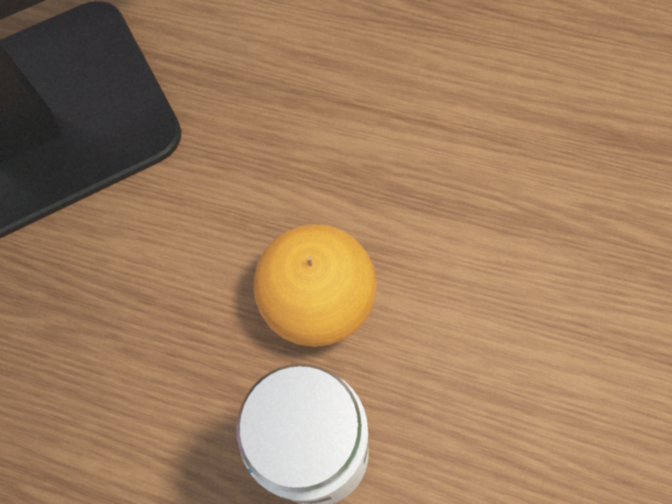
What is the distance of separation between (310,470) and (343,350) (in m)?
0.152

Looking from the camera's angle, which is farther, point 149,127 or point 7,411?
point 149,127

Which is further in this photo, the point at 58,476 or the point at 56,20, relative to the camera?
the point at 56,20

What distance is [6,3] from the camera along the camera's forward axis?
0.425m

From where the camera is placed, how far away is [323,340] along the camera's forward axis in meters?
0.405

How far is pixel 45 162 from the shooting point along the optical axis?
0.500 metres

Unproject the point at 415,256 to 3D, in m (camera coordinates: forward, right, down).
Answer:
(0.467, 0.055, 0.003)

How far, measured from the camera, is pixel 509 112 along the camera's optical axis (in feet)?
1.666

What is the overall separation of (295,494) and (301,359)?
140 mm

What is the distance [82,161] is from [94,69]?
0.084 m

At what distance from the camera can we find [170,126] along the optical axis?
0.506m

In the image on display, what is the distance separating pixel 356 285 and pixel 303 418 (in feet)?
0.364

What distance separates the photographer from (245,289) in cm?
46.4

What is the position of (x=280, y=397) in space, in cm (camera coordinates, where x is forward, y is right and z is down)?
(30.9, -2.6, 6.7)

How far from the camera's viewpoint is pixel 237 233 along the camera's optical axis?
0.481 metres

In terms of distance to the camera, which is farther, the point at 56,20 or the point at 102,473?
the point at 56,20

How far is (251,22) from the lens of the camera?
0.554 m
